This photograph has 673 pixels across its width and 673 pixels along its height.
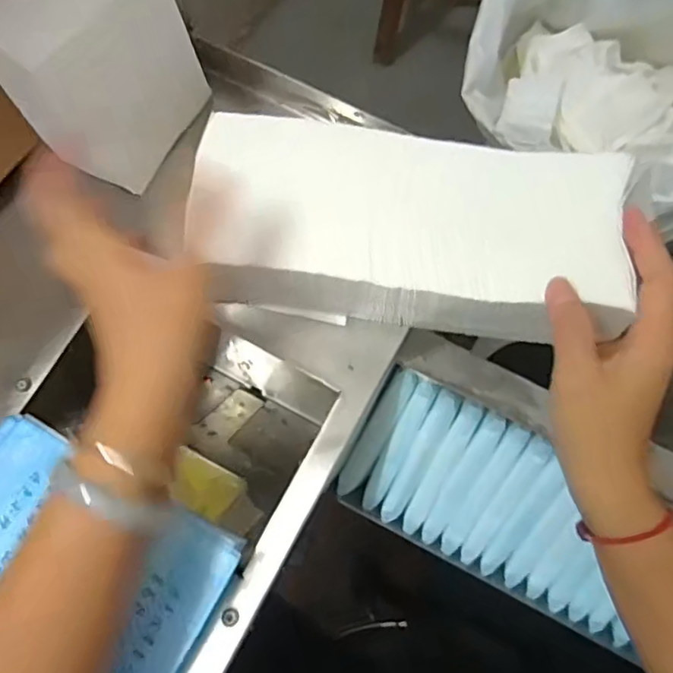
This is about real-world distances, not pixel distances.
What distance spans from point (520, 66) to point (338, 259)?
0.669m

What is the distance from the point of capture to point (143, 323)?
0.871 feet

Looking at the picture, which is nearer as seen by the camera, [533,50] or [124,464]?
[124,464]

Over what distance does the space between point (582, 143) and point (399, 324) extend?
528 millimetres

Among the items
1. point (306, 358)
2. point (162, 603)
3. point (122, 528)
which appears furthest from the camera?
point (306, 358)

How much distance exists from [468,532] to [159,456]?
0.851 feet

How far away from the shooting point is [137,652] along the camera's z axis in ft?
1.005

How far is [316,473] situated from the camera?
1.174 feet

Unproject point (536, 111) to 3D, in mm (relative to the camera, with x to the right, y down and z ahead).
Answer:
(254, -286, 733)

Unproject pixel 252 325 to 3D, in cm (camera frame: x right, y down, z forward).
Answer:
(-5.5, -0.7, 37.5)

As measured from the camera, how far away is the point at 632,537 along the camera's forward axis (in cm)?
30.5

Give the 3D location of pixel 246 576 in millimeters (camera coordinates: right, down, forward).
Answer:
(-53, 141, 338)

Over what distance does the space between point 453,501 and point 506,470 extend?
48 mm

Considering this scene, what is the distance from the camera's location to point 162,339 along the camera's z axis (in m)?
0.267

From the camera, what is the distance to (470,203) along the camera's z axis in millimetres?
339

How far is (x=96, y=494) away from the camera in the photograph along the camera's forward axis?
24.8 centimetres

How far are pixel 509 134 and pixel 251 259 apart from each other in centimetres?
44.0

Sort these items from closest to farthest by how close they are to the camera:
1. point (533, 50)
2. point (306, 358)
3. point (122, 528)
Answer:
point (122, 528), point (306, 358), point (533, 50)

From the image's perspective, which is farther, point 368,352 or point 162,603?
point 368,352

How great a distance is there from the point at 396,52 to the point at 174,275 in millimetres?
1182

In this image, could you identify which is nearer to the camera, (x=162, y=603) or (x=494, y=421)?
(x=162, y=603)

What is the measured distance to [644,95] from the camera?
0.714 metres

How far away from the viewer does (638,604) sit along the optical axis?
31.4cm
